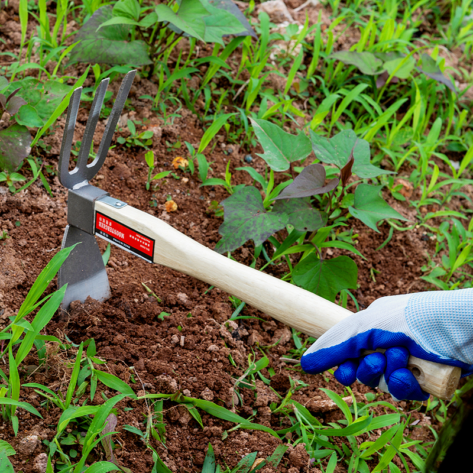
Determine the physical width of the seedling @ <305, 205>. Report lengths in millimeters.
Probably around 178 mm.
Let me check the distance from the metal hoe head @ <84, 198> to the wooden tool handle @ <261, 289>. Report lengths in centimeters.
Approximately 16.9 cm.
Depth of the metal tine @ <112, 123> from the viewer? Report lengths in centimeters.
Depth: 59.8 cm.
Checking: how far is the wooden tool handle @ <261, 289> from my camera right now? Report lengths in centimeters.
Close to 55.2 cm.
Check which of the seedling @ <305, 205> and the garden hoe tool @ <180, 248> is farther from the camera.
It's the seedling.
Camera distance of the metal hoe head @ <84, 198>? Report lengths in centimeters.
About 59.1 cm from the camera.
